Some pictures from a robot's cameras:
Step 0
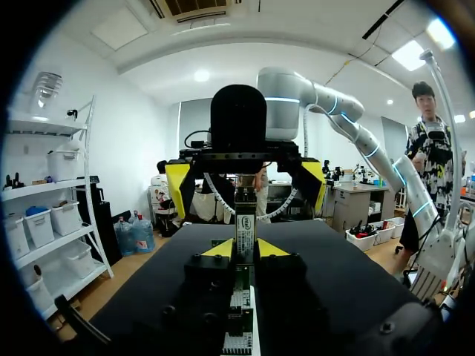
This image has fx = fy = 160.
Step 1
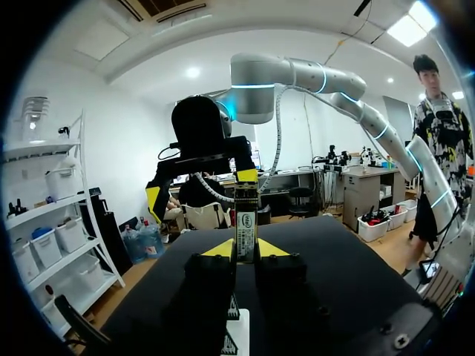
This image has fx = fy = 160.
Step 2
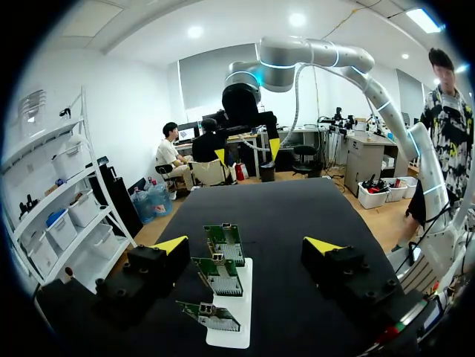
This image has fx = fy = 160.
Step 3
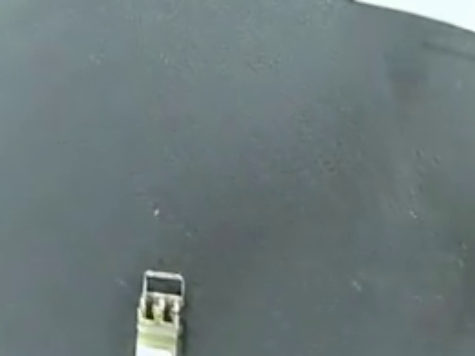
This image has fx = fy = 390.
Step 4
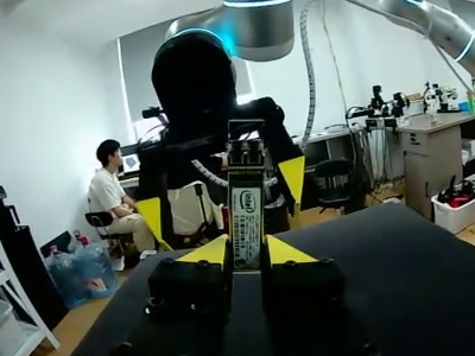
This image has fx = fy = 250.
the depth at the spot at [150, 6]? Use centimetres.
217 centimetres from the camera.
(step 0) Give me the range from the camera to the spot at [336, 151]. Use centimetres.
I'd estimate 290 centimetres.
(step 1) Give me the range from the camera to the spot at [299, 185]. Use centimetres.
266 centimetres.
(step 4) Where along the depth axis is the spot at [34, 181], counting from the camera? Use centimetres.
Close to 169 centimetres.
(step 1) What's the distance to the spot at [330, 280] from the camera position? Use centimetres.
Roughly 27 centimetres.
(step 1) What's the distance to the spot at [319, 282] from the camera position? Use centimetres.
The camera is 27 centimetres from the spot at [319, 282].
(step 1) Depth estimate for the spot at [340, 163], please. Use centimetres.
Roughly 182 centimetres from the viewpoint.
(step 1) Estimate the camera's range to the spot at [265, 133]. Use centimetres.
Close to 290 centimetres.
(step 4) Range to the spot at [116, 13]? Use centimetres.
Roughly 208 centimetres.
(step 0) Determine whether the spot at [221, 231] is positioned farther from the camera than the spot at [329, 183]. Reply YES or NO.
NO
